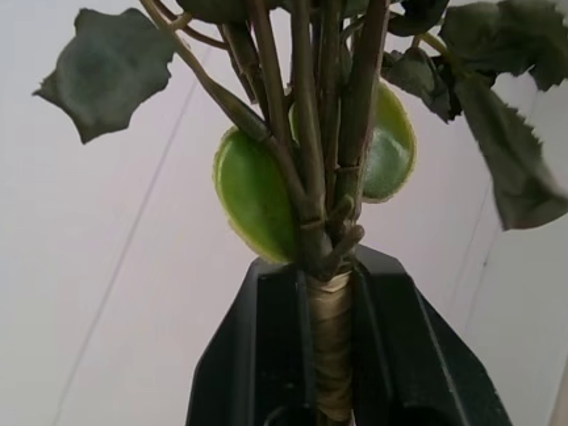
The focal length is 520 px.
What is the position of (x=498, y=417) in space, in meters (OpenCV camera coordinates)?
(0.026, 0.025, 0.063)

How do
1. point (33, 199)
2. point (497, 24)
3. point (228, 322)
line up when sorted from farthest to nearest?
point (33, 199), point (497, 24), point (228, 322)

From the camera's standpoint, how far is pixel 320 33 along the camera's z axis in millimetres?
84

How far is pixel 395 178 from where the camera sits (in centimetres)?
10.6

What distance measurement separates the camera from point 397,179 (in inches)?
4.20

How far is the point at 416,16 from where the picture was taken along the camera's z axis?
0.10 meters

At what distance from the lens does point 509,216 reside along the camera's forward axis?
10.0 centimetres

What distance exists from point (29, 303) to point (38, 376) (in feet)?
0.29

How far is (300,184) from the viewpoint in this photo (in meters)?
0.08

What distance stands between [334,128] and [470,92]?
3.5cm

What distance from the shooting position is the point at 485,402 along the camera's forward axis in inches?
2.50

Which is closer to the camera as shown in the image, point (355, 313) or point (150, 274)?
point (355, 313)

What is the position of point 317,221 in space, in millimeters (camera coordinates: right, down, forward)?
(5, 1, 83)

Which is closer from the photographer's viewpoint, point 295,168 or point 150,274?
point 295,168

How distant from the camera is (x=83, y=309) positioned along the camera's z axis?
1.886 ft

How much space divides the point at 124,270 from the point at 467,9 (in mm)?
570

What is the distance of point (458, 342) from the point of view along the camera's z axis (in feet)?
0.23

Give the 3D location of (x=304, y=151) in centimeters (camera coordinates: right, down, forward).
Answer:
(0.3, -0.9, 8.1)

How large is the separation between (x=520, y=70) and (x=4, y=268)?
1.660 feet

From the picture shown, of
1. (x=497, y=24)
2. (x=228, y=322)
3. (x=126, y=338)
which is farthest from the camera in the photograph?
(x=126, y=338)

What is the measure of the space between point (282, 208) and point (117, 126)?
0.03 meters

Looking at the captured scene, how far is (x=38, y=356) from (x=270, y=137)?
0.55 metres

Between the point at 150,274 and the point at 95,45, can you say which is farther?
the point at 150,274
